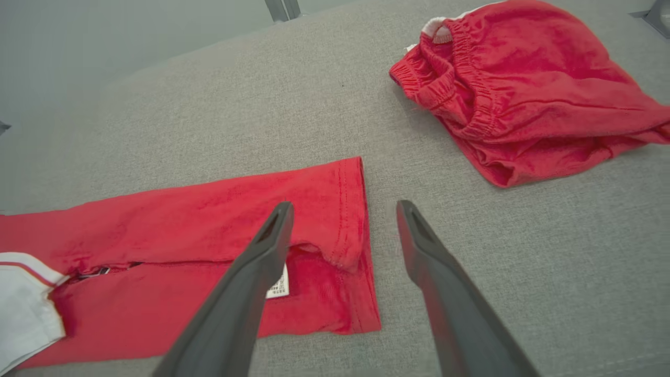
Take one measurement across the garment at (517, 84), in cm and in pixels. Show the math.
Actual size ≈ 16.4 cm
Edge pixels: (449, 18), (598, 163)
Size in pixels = √((598 - 449)² + (163 - 18)²) = 208 px
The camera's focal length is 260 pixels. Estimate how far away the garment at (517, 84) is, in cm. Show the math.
Distance from the camera = focal length × actual size / size in pixels = 260 × 16.4 / 208 = 20.5 cm
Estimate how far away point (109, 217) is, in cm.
23.2
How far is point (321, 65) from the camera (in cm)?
30.2
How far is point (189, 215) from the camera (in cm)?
21.8
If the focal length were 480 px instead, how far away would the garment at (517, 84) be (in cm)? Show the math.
Distance from the camera = focal length × actual size / size in pixels = 480 × 16.4 / 208 = 37.8 cm
